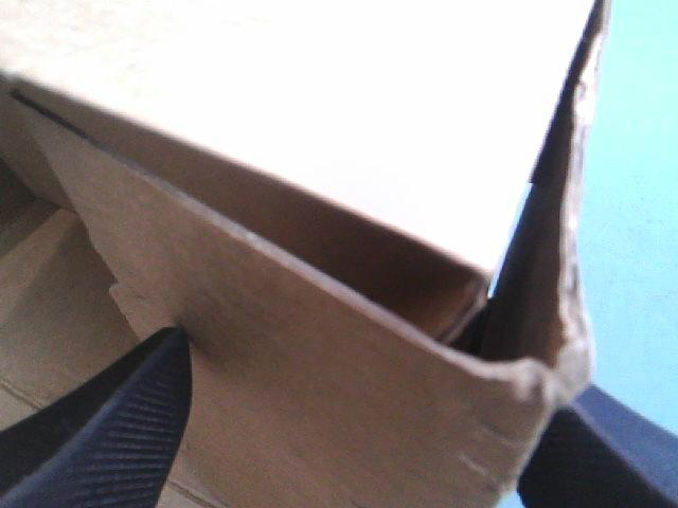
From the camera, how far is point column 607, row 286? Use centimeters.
I'd estimate 27.3 centimeters.
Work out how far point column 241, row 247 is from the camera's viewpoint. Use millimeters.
Looks like 82 millimeters.
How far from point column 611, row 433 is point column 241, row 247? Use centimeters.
approx 6.3 centimeters
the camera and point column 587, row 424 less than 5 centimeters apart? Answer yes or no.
No.
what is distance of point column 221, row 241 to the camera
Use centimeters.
The camera is 8.5 centimeters from point column 221, row 241.
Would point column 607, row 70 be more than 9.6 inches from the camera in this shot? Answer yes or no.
Yes.
